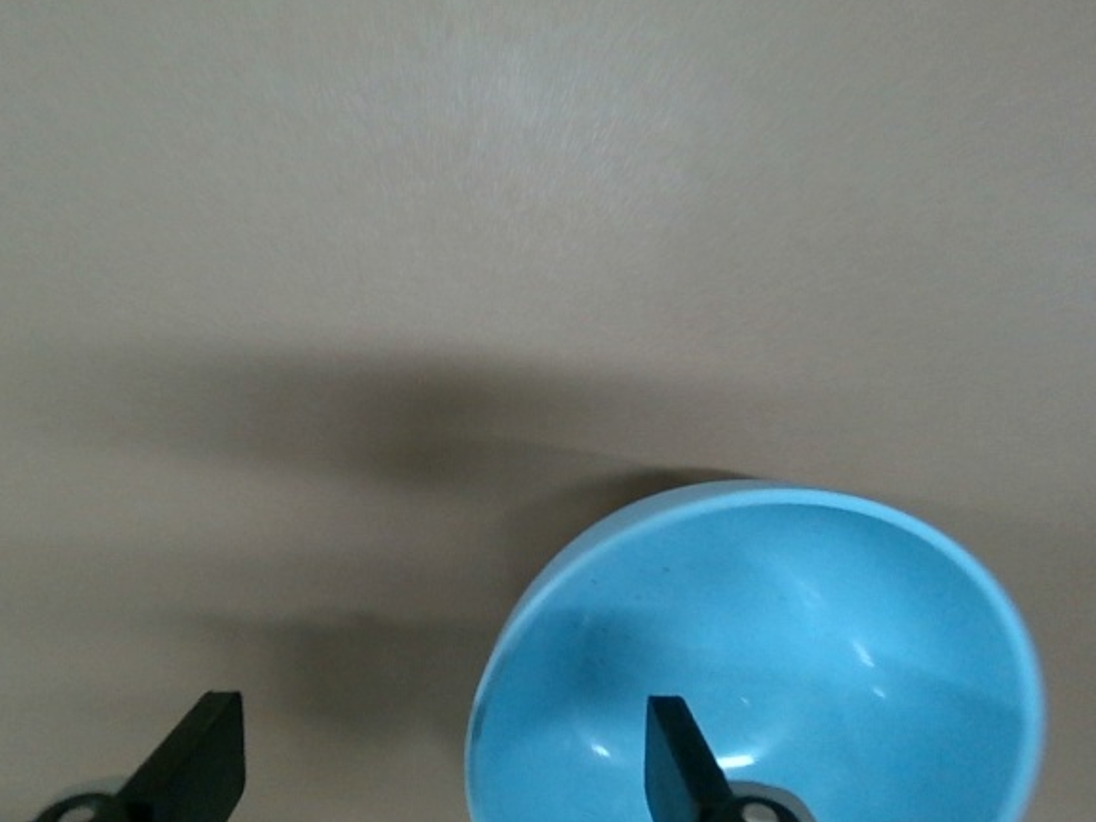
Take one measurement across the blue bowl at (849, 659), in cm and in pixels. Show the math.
Real size ≈ 12.6 cm
Opposite edges: (476, 697), (1036, 659)
Apparent size = √((1036 − 476)² + (697 − 659)²) = 561 px
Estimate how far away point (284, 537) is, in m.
0.214
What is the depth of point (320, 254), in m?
0.195
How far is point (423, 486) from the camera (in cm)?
21.1
